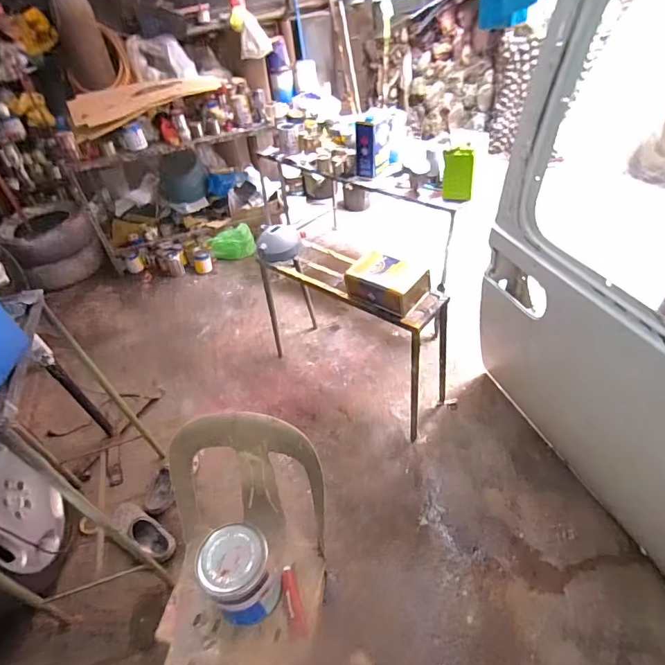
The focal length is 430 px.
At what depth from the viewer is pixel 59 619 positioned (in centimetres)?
129.9

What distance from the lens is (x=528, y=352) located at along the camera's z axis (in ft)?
5.864

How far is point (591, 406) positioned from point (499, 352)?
0.409 meters

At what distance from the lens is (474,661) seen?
118.7cm

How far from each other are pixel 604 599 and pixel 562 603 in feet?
0.397

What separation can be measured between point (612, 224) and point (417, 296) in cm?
67.3

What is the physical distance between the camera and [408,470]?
163.5 centimetres

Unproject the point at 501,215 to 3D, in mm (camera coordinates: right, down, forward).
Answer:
(543, -374, 1400)

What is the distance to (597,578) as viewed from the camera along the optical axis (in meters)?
1.288

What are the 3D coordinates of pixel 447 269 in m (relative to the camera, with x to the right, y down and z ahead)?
(0.491, -0.264, 1.838)

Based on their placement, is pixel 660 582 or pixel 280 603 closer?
pixel 280 603

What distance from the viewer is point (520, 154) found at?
4.039 feet

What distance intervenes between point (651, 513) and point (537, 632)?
28.23 inches

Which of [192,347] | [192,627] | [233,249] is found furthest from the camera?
[233,249]

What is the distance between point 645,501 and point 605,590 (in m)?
0.488

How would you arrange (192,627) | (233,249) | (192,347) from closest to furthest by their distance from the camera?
1. (192,627)
2. (192,347)
3. (233,249)

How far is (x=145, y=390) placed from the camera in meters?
2.015

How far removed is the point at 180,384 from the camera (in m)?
2.054

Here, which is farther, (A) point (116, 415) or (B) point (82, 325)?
(B) point (82, 325)

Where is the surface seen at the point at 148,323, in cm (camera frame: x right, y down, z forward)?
(-103.5, -4.2, 243.8)

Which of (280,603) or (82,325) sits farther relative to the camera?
(82,325)

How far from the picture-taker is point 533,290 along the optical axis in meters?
1.369

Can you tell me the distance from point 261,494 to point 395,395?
920 millimetres
